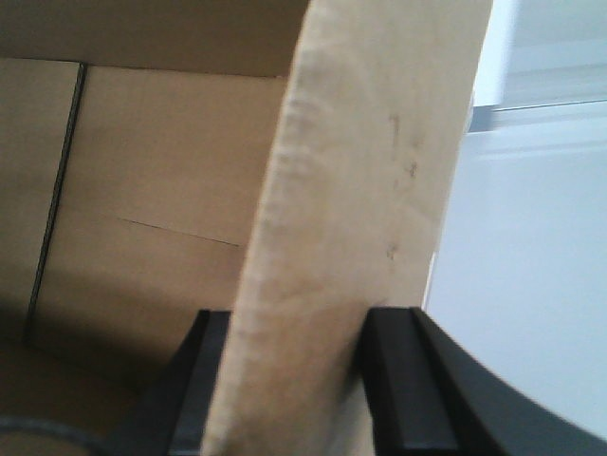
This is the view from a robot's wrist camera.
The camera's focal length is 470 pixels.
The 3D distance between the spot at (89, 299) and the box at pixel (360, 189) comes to 13.9 inches.
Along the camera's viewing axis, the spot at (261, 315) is 2.7 inches out.
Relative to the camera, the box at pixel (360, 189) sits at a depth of 3.9 inches.
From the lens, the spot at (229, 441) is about 2.6 inches away.
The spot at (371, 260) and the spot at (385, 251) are 0.4 inches apart.
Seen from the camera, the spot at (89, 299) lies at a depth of 15.3 inches.
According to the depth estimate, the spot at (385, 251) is 4.8 inches from the camera.
